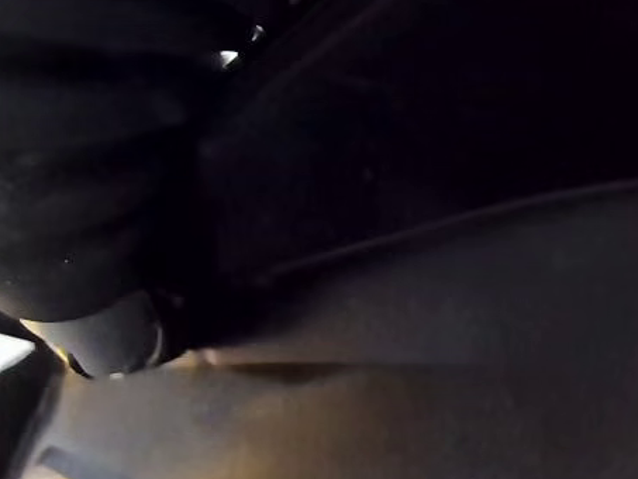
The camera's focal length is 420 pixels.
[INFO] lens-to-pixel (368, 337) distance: 2.7 inches
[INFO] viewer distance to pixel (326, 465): 2.5 inches
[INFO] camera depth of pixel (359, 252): 2.9 inches
